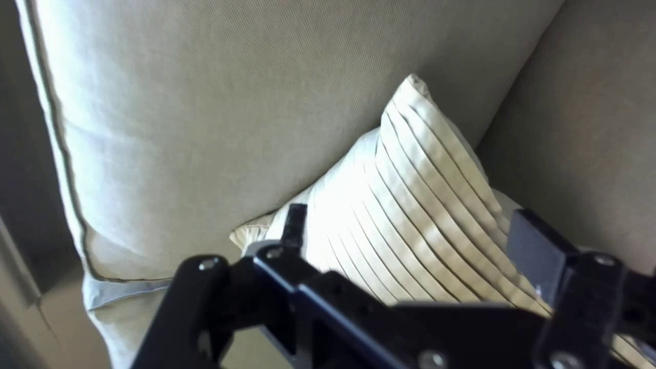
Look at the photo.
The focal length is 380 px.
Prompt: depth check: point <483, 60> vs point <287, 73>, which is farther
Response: point <483, 60>

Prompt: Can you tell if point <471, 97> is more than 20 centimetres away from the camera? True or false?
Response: true

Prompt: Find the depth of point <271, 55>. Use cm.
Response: 27.3

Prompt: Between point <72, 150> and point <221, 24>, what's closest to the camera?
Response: point <221, 24>

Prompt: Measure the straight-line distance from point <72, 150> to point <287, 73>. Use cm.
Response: 21.1

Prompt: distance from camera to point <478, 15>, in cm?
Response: 30.3

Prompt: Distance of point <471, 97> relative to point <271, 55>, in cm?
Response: 20.6

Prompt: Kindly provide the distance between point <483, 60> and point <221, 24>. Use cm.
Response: 22.9

